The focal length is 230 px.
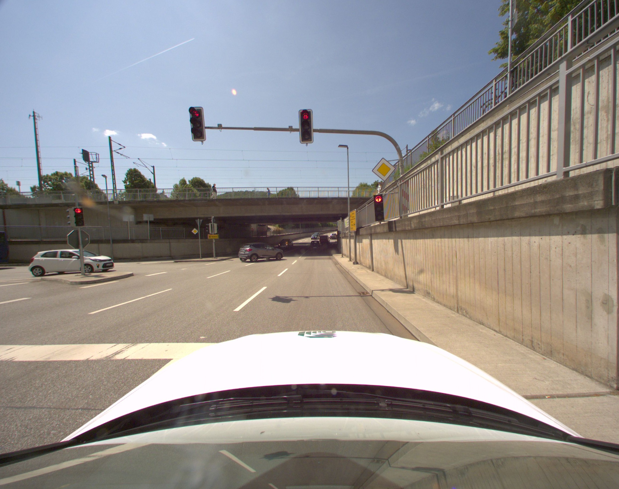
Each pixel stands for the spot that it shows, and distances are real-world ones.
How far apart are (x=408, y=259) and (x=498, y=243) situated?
11.2 ft

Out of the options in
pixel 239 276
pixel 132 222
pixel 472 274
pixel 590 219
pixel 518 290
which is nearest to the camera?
pixel 590 219

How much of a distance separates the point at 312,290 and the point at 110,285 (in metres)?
8.02

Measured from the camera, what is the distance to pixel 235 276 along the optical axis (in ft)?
36.2

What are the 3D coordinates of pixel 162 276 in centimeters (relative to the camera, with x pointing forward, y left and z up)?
(1134, 739, -163)

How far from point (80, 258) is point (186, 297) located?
9.15m

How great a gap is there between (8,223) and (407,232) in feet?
122

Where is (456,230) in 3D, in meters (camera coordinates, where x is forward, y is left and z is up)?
(4.29, -2.64, 0.23)

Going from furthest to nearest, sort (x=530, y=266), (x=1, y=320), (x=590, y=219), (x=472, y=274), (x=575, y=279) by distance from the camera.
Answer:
(x=1, y=320) > (x=472, y=274) > (x=530, y=266) > (x=575, y=279) > (x=590, y=219)

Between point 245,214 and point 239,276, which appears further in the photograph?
point 245,214

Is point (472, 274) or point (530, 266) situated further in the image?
point (472, 274)

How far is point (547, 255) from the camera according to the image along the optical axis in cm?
261

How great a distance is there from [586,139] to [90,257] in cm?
2033

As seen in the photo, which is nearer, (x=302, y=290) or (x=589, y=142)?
(x=589, y=142)

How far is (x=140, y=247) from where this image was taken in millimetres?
24439

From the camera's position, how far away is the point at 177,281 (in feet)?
32.3

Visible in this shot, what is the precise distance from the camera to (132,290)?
7957 mm

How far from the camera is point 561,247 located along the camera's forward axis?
2.45m

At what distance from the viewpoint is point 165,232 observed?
31.0 m

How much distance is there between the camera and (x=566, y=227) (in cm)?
239

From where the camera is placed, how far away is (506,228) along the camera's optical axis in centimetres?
314

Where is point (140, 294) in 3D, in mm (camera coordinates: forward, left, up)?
(7179, 5377, -1584)

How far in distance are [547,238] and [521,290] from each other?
756 millimetres
